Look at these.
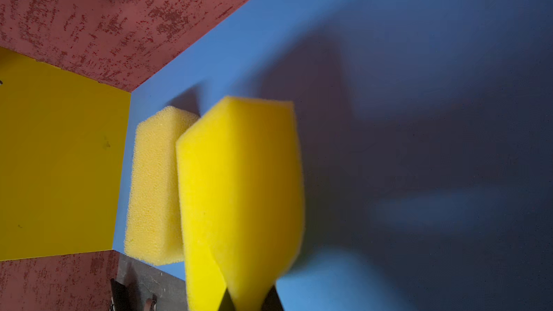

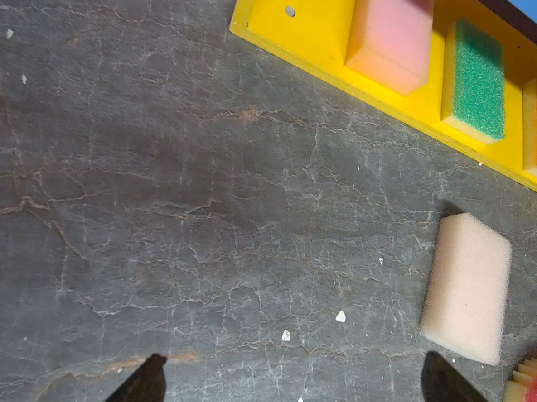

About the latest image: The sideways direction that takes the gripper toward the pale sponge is right.
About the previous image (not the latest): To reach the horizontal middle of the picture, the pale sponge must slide right.
